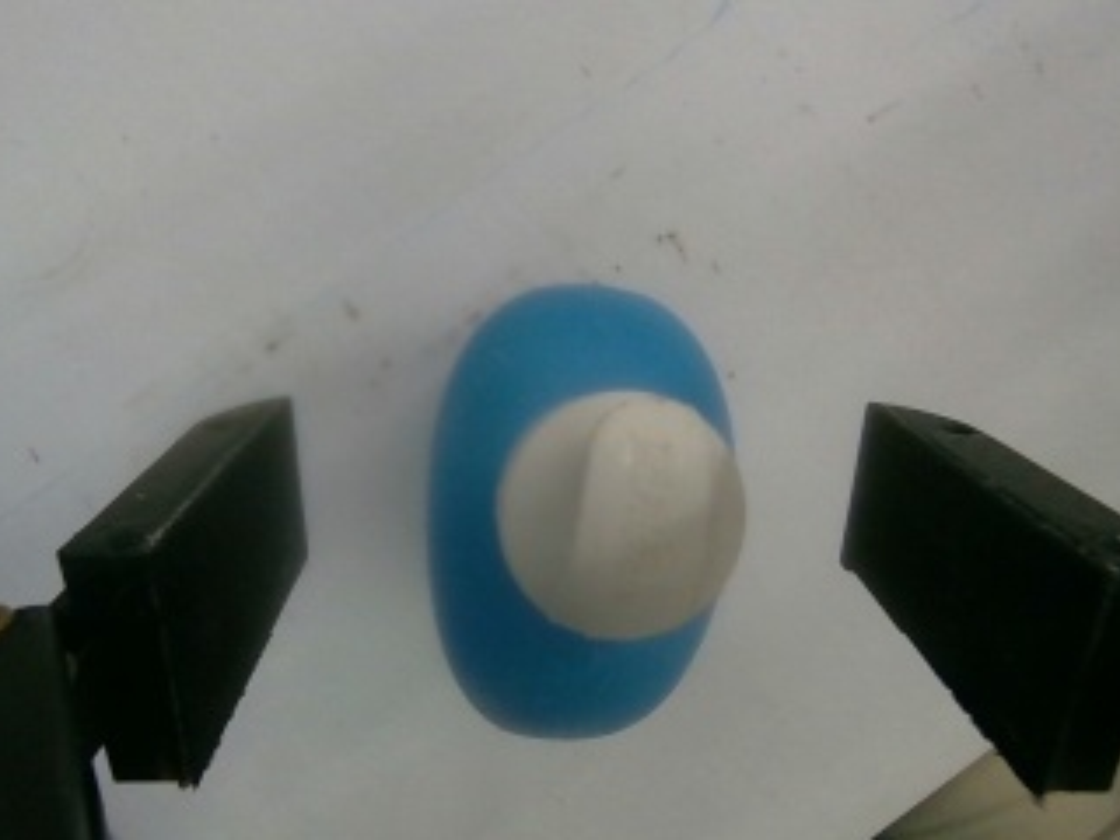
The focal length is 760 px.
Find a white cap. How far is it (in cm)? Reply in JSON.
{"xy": [621, 516], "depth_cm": 8.9}
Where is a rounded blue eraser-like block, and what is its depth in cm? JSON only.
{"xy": [575, 341], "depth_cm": 12.0}
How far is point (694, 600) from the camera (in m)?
0.096
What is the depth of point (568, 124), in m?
0.283
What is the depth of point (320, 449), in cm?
28.0
